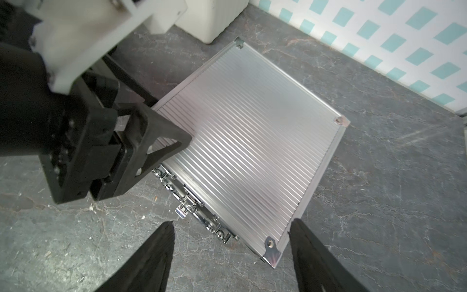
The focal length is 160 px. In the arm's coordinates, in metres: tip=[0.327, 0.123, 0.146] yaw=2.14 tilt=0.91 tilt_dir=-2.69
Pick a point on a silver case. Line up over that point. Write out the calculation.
Silver case: pixel (266, 131)
Where the gripper would land: (217, 229)
Offset right in the picture ≈ 0.057 m
Offset up in the picture ≈ 0.108 m
Picture right, in the arm's axes = (cos(yaw), sin(yaw)) = (cos(2.14), sin(2.14)) = (-0.539, 0.842)
Picture up, in the arm's axes = (-sin(yaw), cos(yaw)) = (-0.842, -0.539)
Move = offset right · picture right + offset up · picture up = 0.057 · (-0.539, 0.842) + 0.108 · (-0.842, -0.539) = (-0.122, -0.010) m
Target = tip + move = (0.327, 0.123) + (-0.122, -0.010) = (0.205, 0.113) m
Length of the move = √((-0.122)² + (-0.010)²) = 0.122 m
Lined up before moving (within 0.02 m)? 0.122 ≥ 0.02, so no
